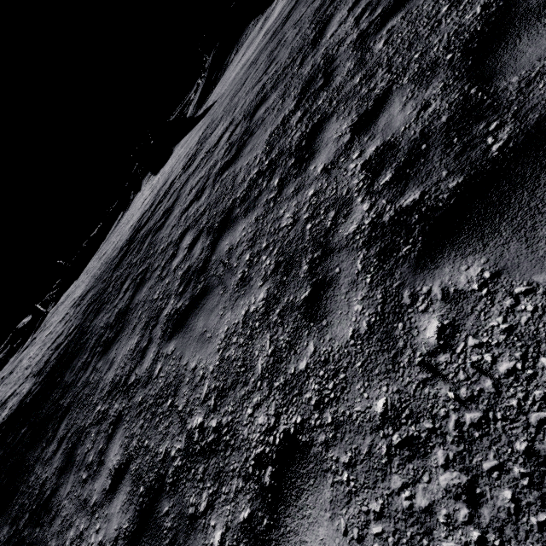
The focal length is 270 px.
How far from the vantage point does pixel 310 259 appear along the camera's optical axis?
2.85 metres

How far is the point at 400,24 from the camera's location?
12.1 feet

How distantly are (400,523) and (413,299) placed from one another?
124 cm

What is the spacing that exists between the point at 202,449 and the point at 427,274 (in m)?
2.70

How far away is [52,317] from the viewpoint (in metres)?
22.4

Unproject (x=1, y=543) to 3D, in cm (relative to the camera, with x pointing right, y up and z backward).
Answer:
(-632, -630, -635)

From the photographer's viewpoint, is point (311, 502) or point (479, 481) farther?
point (311, 502)

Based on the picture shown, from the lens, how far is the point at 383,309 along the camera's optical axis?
200 centimetres

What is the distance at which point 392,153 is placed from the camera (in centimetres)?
267

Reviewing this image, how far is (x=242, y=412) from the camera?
260 centimetres

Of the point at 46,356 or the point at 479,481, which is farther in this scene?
the point at 46,356

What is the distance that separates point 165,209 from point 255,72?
20.0ft

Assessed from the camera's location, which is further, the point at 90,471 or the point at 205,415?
the point at 90,471

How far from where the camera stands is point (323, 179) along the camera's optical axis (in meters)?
3.34

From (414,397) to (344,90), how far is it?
4.18 m

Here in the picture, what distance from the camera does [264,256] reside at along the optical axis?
3553mm

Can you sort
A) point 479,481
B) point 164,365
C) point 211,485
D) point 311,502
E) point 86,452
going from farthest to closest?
point 86,452, point 164,365, point 211,485, point 311,502, point 479,481

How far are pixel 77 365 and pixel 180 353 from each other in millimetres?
7284

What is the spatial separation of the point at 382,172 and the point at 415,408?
207 cm

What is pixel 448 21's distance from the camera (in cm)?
295

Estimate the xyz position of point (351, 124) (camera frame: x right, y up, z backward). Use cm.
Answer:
(99, 186, -343)

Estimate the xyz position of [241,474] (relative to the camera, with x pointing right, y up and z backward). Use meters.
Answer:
(-0.26, -1.70, -2.29)

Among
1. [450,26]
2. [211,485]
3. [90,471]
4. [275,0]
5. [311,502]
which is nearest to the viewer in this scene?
[311,502]
